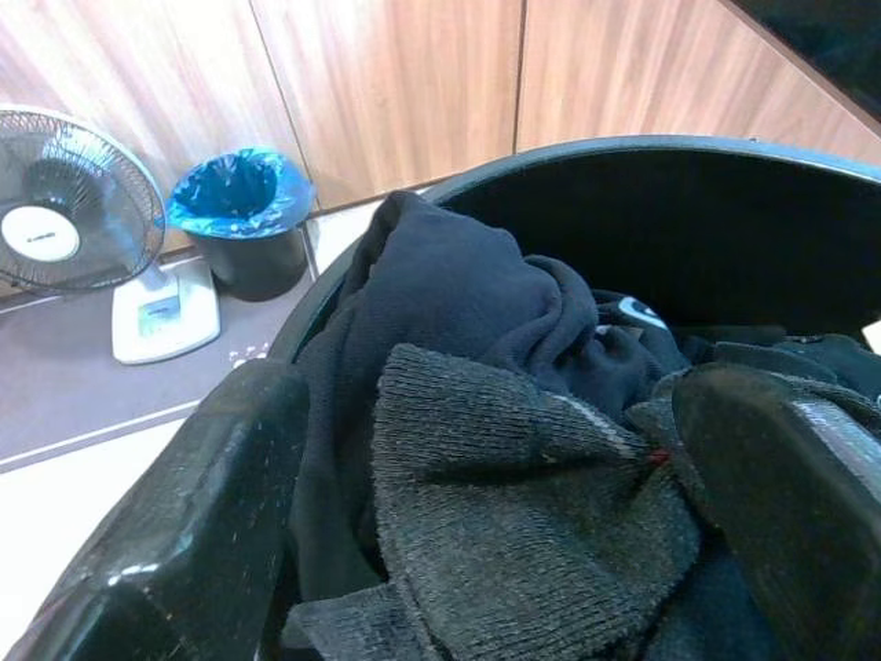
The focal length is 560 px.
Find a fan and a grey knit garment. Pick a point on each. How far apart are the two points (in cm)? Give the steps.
Fan: pixel (80, 203), depth ≈ 87.3 cm
Grey knit garment: pixel (537, 537), depth ≈ 12.4 cm
Offset across the image ≈ 63.7 cm
Depth offset = 87.3 − 12.4 = 74.9 cm
Straight-line distance = √(offset across the image² + depth offset²) = √(63.7² + 74.9²) = 98.3 cm
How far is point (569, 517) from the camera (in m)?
0.13
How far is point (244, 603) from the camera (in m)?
0.07
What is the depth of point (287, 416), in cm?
8.7
